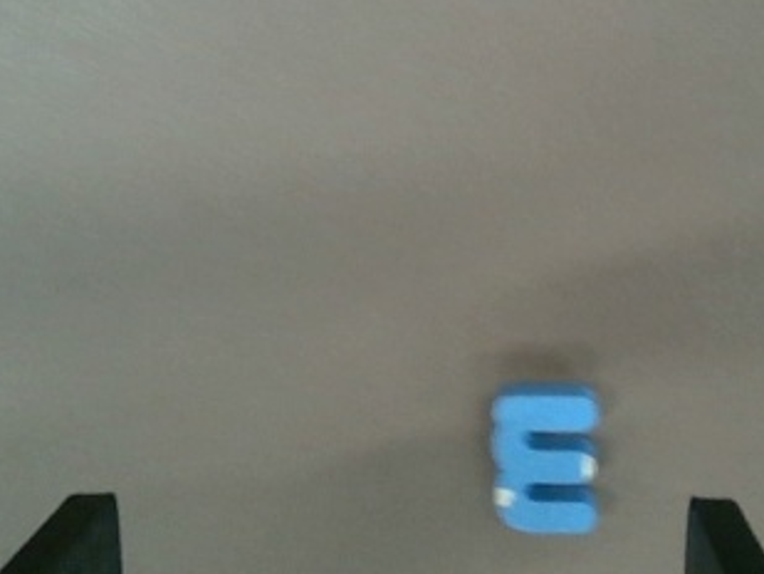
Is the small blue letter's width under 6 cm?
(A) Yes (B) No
A
